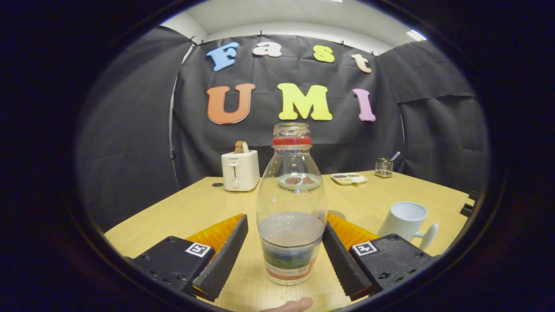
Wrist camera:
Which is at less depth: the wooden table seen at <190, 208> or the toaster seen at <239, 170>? The wooden table is closest.
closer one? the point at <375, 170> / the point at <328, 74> The point at <375, 170>, by the look of it.
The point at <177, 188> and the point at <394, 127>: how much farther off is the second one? Roughly 15.8 centimetres.
